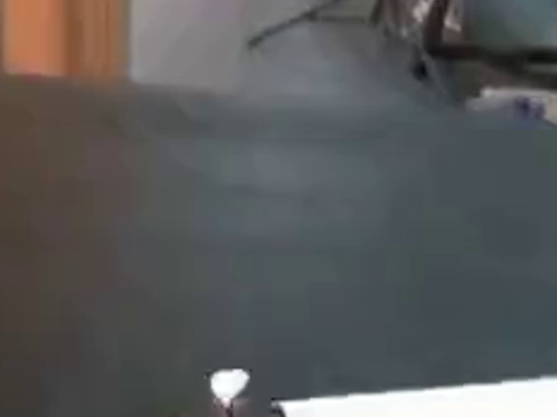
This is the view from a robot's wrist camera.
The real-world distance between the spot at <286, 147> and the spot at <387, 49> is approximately 218.0 cm.
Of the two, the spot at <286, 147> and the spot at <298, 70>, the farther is the spot at <298, 70>.
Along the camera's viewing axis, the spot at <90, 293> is 30.5 cm out.
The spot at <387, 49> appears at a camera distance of 251.8 cm.
